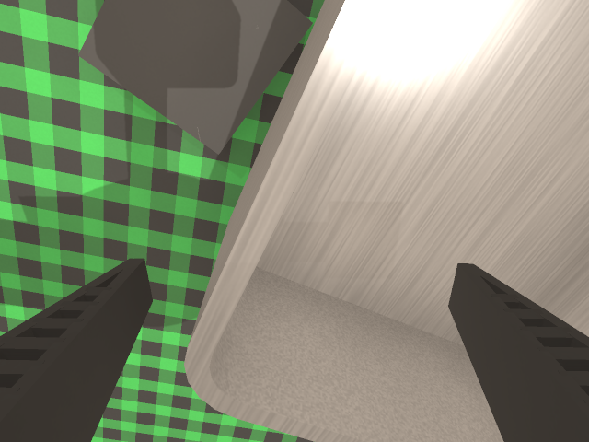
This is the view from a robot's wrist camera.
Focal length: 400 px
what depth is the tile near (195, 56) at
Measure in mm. 135 mm.
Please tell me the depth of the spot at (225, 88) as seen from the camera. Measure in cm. 14.0 cm.
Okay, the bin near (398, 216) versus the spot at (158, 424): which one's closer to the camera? The bin near (398, 216).
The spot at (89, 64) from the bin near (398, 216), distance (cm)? 13.3 cm.
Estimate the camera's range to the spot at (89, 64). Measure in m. 0.143 m.
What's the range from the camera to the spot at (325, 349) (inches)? 6.1 in.
